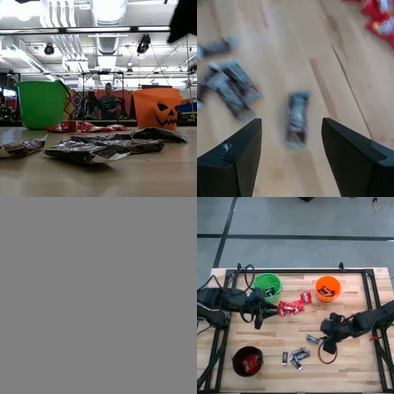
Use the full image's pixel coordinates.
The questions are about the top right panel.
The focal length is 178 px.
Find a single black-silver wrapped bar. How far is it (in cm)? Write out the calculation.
Location: (296, 117)
Endpoints: (295, 147), (298, 91)
Size in the image = sqrt((298 - 295)**2 + (147 - 91)**2) = 56 px
Actual size ~ 8.2 cm
Depth = focal length * actual size / size in the image = 178 * 8.2 / 56 = 26.1 cm
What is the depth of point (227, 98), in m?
0.28
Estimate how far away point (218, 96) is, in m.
0.29
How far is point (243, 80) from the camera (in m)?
0.28
